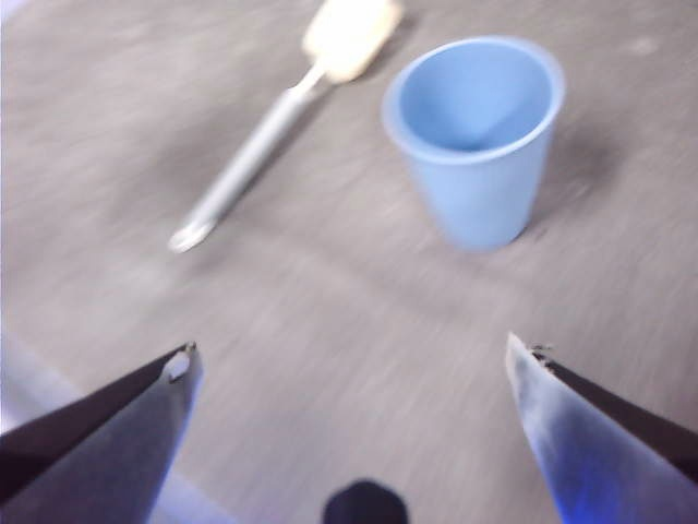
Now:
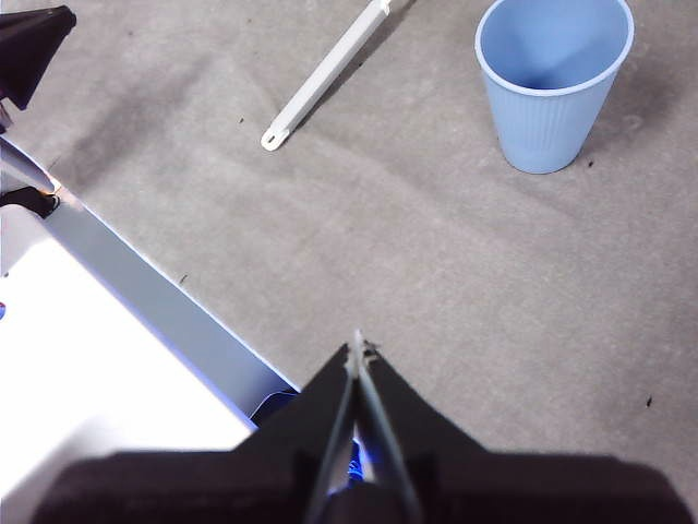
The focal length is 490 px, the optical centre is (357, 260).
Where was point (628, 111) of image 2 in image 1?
[573, 176]
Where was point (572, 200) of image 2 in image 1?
[527, 275]
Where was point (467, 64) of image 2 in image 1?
[396, 144]
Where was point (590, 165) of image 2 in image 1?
[543, 235]
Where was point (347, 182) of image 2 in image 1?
[275, 277]
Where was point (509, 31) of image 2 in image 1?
[431, 96]
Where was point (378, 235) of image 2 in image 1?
[314, 334]
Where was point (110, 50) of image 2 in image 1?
[17, 160]
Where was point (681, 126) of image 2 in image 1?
[630, 185]
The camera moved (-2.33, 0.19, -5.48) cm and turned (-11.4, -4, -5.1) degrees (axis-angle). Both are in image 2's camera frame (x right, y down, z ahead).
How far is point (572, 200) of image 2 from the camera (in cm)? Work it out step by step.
Same point in image 1: (527, 275)
Lens distortion: small
With the camera's turn undone = (527, 275) rotated by (11.4, 4, 5.1) degrees = (571, 193)
Shift in y = 193 − 200 = -7 px, too small to triangulate
Estimated depth ≈ 34.9 cm
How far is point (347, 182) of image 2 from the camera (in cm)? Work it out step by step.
Same point in image 1: (275, 277)
Lens distortion: small
With the camera's turn undone = (275, 277) rotated by (11.4, 4, 5.1) degrees = (312, 173)
Shift in x = 312 − 347 = -35 px
Pixels from centre = 312 − 357 = -45 px
Depth = (focal length × move right − pixels from centre × move ahead) / shift = (490 × (-2.33) − (-45) × (-5.48)) / (-35) = (-1141.7 − 246.6) / (-35) = -1388.3 / (-35) = 39.7 cm
